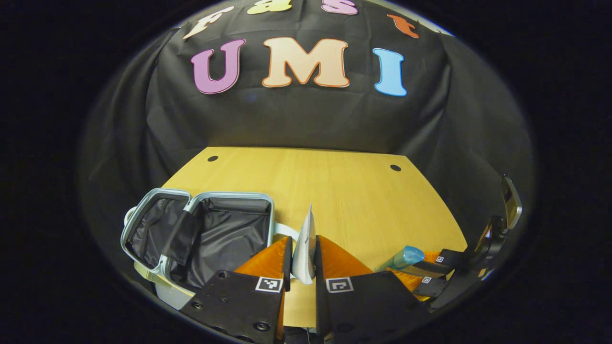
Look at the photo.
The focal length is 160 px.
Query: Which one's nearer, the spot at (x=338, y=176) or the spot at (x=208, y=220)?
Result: the spot at (x=208, y=220)
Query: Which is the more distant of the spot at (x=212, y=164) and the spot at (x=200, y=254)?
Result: the spot at (x=212, y=164)
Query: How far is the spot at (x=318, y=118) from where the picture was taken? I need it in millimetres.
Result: roughly 608 mm
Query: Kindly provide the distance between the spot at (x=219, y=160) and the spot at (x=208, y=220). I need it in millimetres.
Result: roughly 380 mm
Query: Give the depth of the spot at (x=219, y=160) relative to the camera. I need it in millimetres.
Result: roughly 617 mm
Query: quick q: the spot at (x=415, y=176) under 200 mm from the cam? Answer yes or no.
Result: no
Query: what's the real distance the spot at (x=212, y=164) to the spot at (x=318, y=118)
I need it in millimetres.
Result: roughly 519 mm
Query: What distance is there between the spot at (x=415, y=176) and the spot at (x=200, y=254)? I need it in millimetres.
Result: roughly 834 mm
